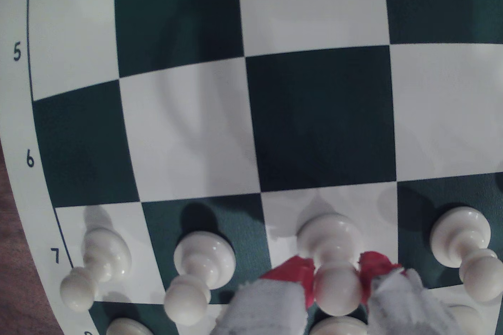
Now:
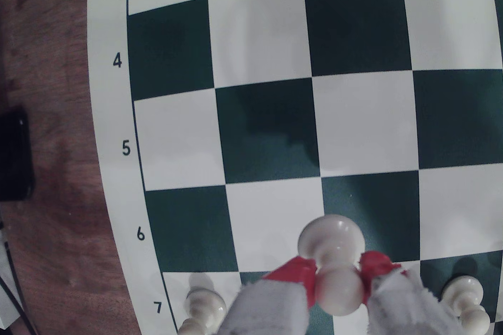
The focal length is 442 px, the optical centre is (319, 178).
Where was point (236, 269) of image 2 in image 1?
[136, 198]
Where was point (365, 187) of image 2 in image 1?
[310, 68]
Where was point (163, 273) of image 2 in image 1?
[56, 209]
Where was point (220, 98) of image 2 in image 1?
out of view
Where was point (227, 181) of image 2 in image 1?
[121, 74]
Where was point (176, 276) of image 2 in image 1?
[69, 213]
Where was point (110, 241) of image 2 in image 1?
[4, 173]
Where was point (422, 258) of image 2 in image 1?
[400, 179]
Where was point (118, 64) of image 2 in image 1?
out of view
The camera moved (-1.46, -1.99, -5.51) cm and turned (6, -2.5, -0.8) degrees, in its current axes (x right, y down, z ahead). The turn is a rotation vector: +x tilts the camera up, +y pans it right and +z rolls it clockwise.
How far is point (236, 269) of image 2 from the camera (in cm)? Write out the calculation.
Same point in image 1: (136, 198)
Lens distortion: too large to triangulate
Depth ≈ 17.7 cm
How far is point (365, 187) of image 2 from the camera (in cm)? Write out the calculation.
Same point in image 1: (310, 68)
Lens distortion: small
Without the rotation = (310, 68) rotated by (-6, 2.5, 0.8) degrees = (330, 116)
Parallax in y = 116 - 187 = -71 px
Pixels from centre = 116 - 178 = -62 px
Depth = (focal length * move down - pixels from centre * move ahead) / parallax = (442 * (-1.99) - (-62) * (-5.51)) / (-71) = (-879.58 - 341.62) / (-71) = -1221.2 / (-71) = 17.2 cm
